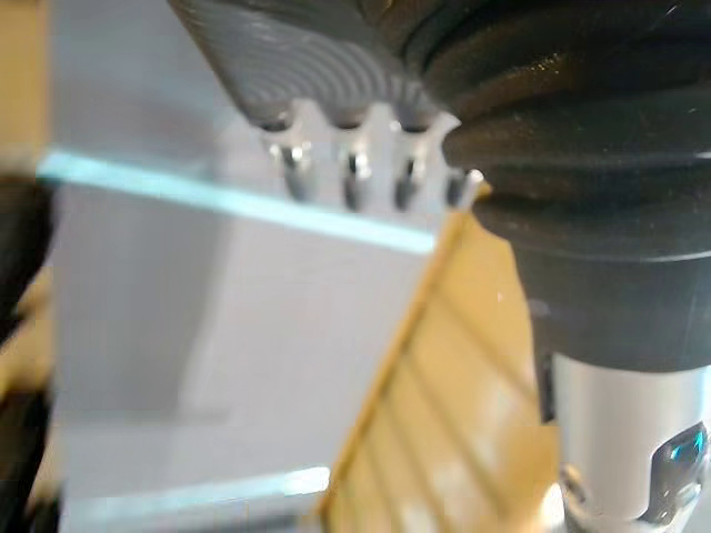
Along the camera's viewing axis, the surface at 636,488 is 10cm out.
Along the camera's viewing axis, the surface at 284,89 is 8cm out.
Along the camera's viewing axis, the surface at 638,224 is 5cm out.
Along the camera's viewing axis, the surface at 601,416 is 9cm out.
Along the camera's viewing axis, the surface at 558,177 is 6cm out.
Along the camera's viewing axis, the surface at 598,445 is 9cm out.
